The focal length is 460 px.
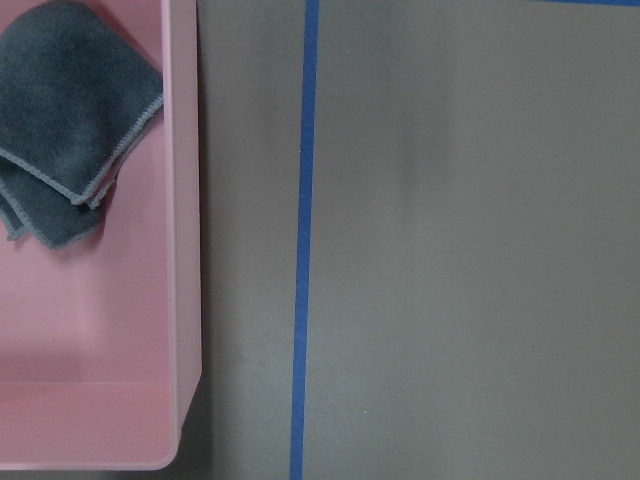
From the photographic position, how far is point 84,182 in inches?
13.12

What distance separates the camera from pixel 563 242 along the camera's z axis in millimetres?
364

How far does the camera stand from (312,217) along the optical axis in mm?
358

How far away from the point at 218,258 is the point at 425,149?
0.181 m

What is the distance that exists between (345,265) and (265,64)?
16.5 centimetres

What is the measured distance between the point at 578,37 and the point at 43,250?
440 mm

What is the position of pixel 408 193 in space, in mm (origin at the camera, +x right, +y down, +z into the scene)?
(68, -35, 358)

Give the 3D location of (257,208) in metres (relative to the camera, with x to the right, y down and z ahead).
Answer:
(-0.049, -0.023, 0.356)

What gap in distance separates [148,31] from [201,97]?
0.062 m

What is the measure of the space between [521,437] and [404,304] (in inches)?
5.80

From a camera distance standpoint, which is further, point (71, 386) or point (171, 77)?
point (71, 386)

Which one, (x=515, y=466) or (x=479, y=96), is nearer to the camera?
(x=479, y=96)

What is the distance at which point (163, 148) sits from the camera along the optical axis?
0.352 meters

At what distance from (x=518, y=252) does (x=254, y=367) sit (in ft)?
0.745

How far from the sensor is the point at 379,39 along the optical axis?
0.348m

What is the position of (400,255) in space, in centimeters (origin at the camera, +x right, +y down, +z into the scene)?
(6.2, 1.3, 36.2)

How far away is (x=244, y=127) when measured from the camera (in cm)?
35.2

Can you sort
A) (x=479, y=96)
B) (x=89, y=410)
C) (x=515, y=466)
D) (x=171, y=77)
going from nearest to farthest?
(x=171, y=77) < (x=89, y=410) < (x=479, y=96) < (x=515, y=466)

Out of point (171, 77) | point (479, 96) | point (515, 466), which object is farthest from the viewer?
point (515, 466)

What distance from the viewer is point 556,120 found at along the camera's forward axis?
35.6 centimetres

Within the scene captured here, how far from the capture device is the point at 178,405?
267 mm

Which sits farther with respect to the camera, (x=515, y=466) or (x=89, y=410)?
(x=515, y=466)

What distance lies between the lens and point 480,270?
14.33 inches
